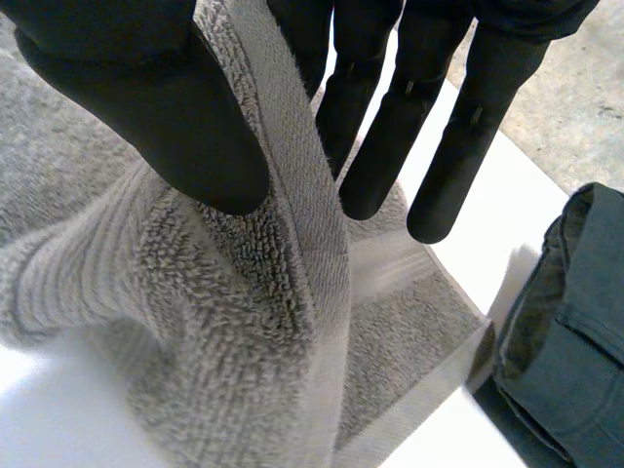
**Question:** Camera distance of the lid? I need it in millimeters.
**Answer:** not in frame

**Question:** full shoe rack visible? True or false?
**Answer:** false

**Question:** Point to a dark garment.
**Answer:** (575, 332)

